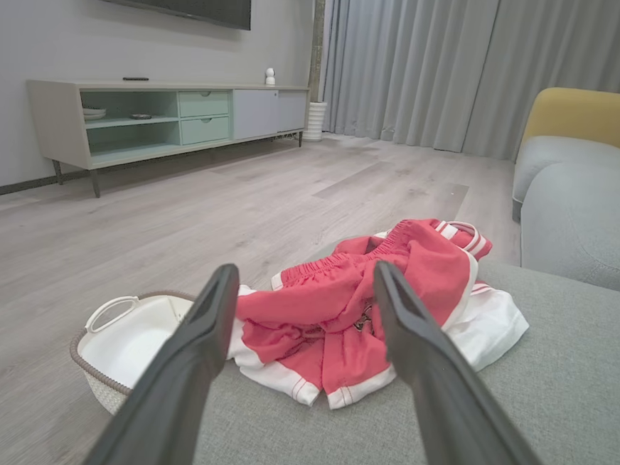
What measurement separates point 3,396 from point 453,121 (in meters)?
3.875

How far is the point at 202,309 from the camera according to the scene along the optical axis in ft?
0.283

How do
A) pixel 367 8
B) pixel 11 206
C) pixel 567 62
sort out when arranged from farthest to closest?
pixel 367 8 > pixel 567 62 > pixel 11 206

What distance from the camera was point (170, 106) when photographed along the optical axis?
1.905 meters

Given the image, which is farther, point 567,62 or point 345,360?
point 567,62

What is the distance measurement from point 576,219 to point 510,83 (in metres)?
3.082

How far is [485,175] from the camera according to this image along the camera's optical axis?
2.723 meters

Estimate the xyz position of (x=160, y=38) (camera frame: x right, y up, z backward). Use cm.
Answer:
(-91.0, 118.0, -210.2)

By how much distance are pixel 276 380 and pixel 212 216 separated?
1.342 meters

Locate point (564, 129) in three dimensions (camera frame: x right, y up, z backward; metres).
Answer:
(1.811, 0.731, -2.471)

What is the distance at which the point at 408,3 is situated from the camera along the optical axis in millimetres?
3445

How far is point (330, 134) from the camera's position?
4.143 m

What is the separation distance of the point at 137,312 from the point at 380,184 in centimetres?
181.7

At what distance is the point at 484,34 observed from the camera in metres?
3.244

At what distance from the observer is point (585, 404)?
26.0 cm

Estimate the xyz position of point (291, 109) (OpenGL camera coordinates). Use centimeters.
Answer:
(-15.2, 102.3, -291.1)

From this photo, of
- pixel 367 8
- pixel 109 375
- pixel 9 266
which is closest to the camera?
pixel 109 375

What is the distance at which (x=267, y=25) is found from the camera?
2936 millimetres

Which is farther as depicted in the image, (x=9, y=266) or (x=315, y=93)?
(x=315, y=93)

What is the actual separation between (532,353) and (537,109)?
9.504 feet

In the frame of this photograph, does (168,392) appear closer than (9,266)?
Yes

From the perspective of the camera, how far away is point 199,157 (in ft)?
8.265

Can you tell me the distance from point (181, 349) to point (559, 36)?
13.281ft
